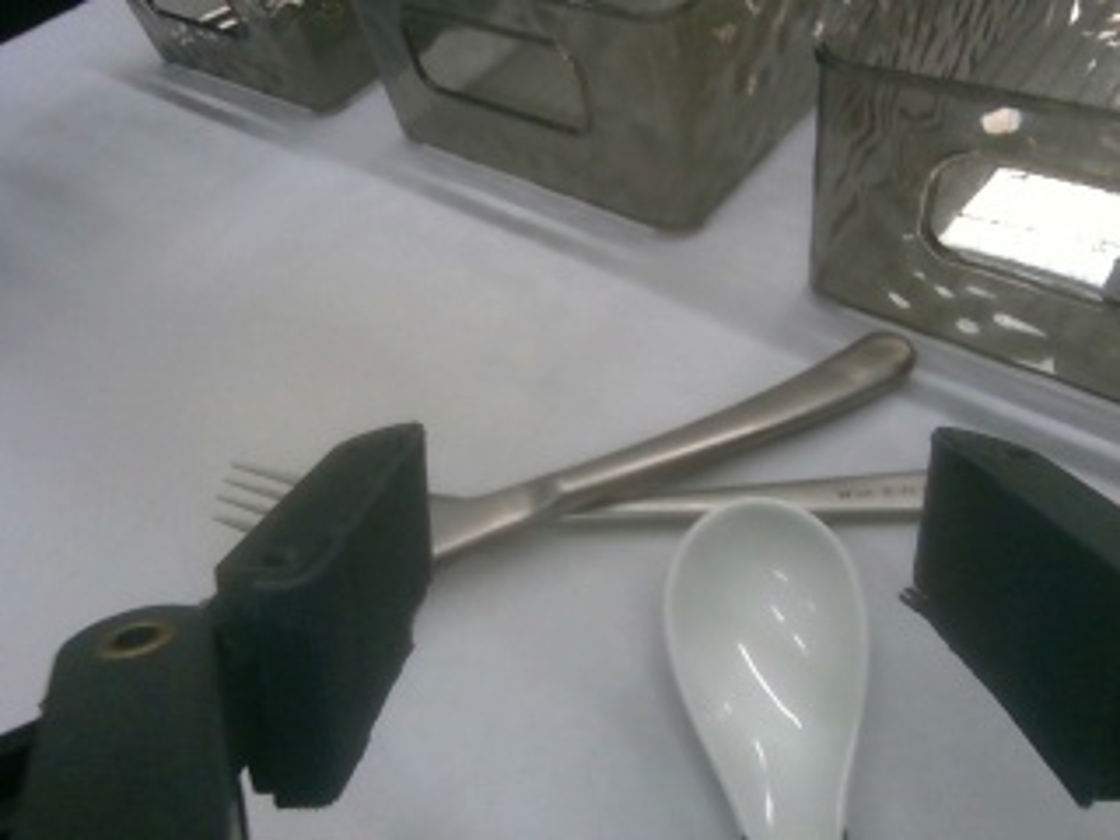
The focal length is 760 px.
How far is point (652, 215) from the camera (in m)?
0.26
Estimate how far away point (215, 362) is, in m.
0.26
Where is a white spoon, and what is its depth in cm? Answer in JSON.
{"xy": [761, 610], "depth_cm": 16.8}
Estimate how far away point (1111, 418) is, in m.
0.20
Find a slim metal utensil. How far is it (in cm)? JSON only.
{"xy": [859, 372], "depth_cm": 20.9}
